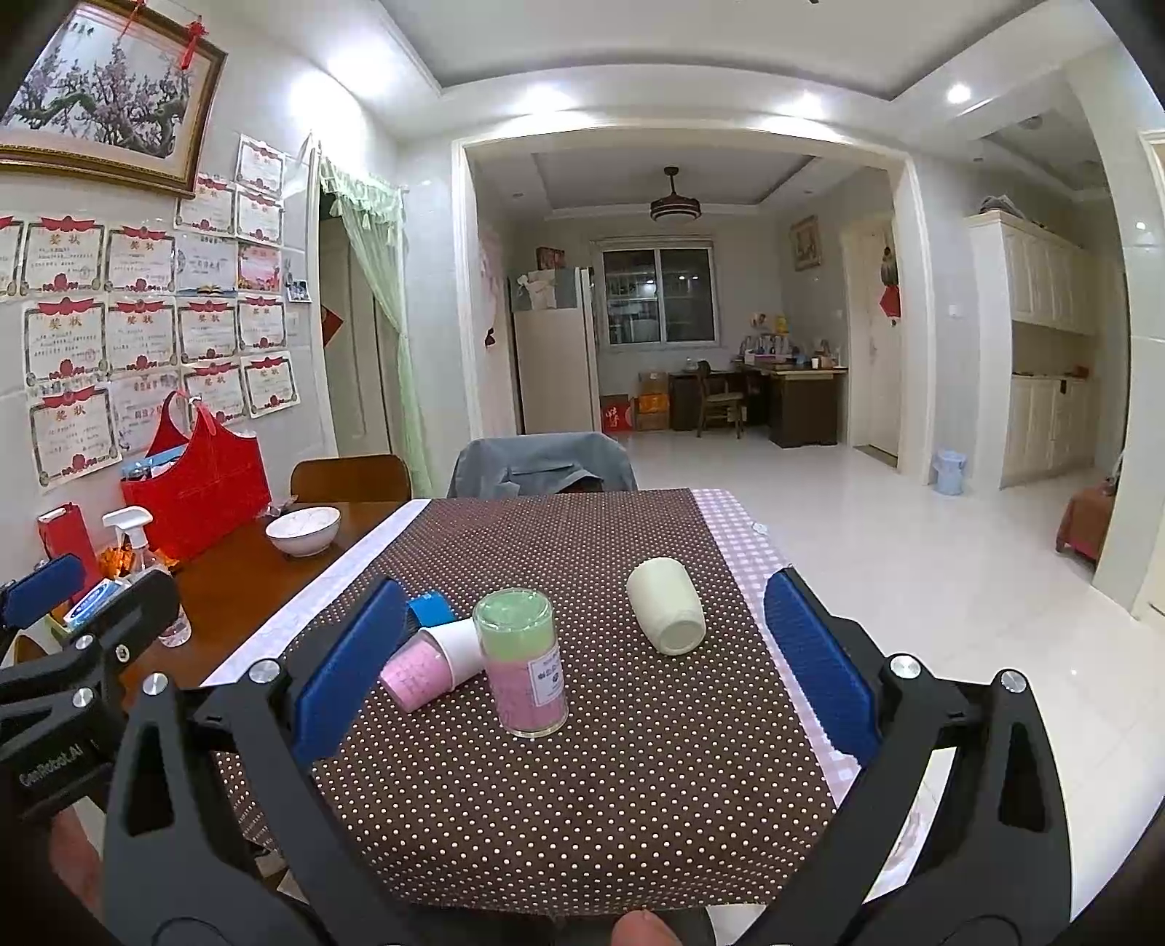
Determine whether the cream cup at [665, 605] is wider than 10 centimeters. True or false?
False.

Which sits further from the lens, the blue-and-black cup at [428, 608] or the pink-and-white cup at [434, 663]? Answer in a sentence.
Comparing the blue-and-black cup at [428, 608] and the pink-and-white cup at [434, 663], the more distant object is the blue-and-black cup.

